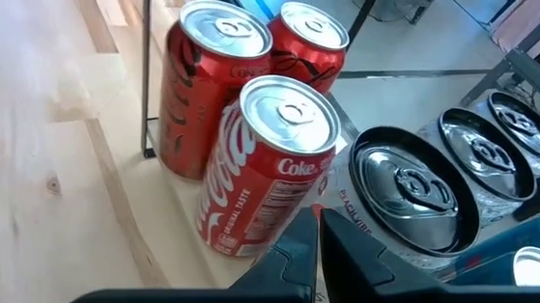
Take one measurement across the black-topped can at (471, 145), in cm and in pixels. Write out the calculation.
Actual size ≈ 5.4 cm
Endpoints: (447, 110), (514, 208)
Size in the image = √((514 − 447)² + (208 − 110)²) = 119 px
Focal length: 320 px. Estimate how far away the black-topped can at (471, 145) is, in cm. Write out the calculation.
Distance = focal length × actual size ÷ size in the image = 320 × 5.4 ÷ 119 = 14.5 cm
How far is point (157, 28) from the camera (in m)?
0.42
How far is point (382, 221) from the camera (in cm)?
9.9
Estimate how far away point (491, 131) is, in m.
0.16
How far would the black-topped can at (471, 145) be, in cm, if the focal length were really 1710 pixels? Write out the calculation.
Distance = focal length × actual size ÷ size in the image = 1710 × 5.4 ÷ 119 = 77.6 cm
